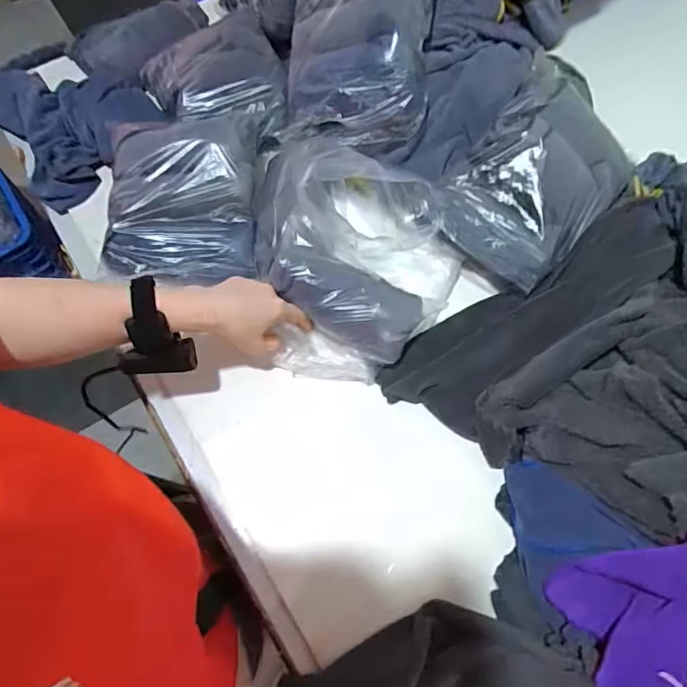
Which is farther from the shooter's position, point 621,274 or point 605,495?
point 621,274

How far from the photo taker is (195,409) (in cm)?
58.6

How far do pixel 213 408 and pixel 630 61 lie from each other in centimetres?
89.4

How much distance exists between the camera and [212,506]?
56.7 cm

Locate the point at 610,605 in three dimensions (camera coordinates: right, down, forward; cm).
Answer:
(21.6, 21.2, 40.7)

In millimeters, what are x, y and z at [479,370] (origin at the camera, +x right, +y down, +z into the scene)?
(155, 31, 575)

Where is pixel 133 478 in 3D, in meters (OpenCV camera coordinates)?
(-0.151, 0.097, 0.362)

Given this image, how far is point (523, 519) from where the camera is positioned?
19.81 inches

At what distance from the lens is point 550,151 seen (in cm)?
58.0

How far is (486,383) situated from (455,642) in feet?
0.846

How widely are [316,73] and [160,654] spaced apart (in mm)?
615

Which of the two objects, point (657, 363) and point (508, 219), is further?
point (508, 219)

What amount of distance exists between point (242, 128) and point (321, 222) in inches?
7.36

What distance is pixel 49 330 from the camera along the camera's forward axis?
0.424 m

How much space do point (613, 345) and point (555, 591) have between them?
0.243 metres

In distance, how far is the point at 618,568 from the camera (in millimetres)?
407

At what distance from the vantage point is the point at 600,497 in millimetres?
472

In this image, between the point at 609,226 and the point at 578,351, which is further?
the point at 609,226

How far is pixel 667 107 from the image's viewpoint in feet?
2.835

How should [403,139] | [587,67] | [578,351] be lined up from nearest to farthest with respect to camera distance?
[578,351], [403,139], [587,67]

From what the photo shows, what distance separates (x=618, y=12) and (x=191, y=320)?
88.8 centimetres

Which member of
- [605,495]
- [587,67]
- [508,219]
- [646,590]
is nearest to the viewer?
[646,590]

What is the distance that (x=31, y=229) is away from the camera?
117.1 cm
